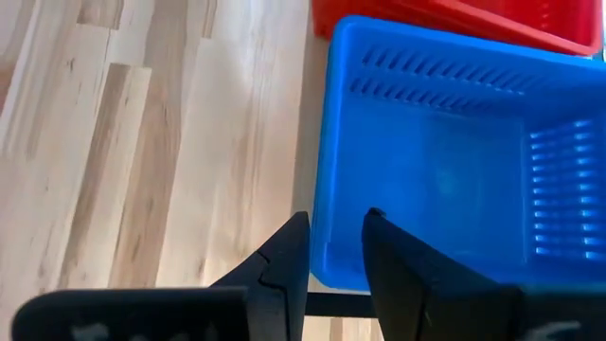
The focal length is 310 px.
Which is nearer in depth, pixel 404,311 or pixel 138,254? pixel 404,311
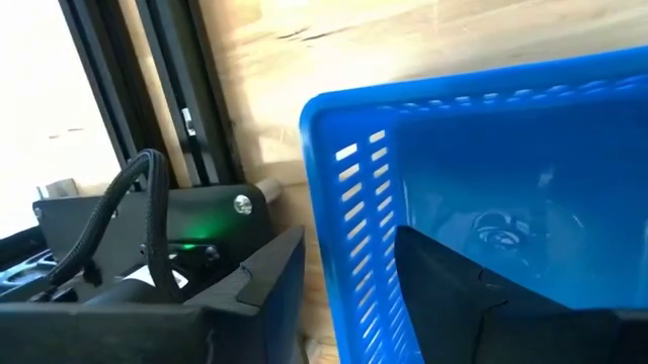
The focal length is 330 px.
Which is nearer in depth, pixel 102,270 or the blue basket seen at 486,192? blue basket seen at 486,192
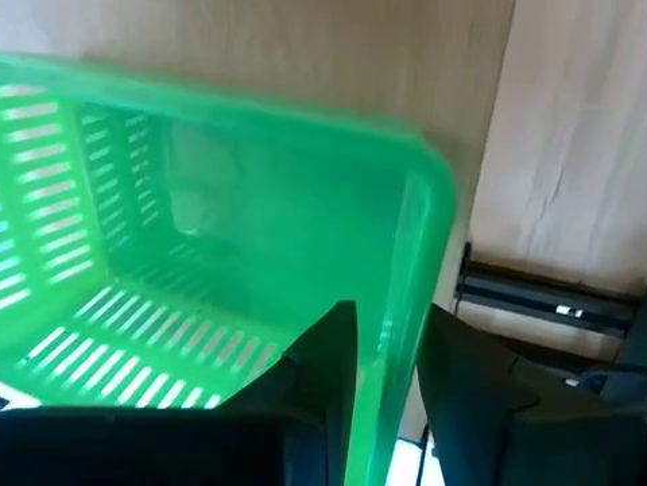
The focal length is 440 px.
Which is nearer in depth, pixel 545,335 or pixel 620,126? pixel 620,126
